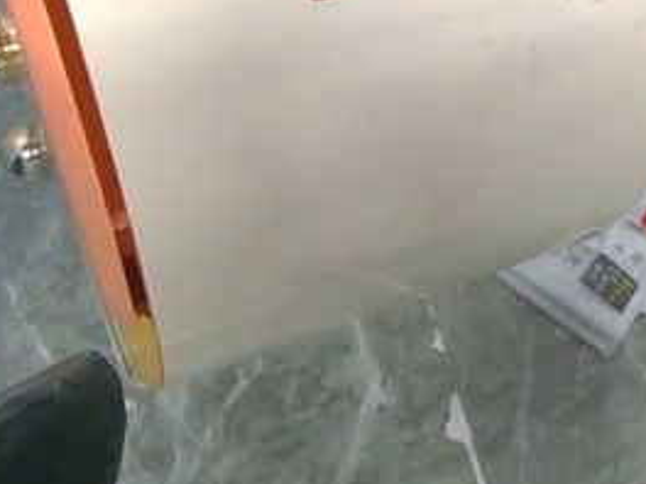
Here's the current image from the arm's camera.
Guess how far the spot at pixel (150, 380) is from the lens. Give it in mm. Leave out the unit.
316
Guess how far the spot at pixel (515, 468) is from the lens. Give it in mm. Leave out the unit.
448
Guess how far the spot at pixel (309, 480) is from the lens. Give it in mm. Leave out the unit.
440
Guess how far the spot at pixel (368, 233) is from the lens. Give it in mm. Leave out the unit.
284
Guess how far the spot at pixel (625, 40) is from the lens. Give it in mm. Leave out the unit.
274
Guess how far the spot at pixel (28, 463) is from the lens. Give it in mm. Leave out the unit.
119
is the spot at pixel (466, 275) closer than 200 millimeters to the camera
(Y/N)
N
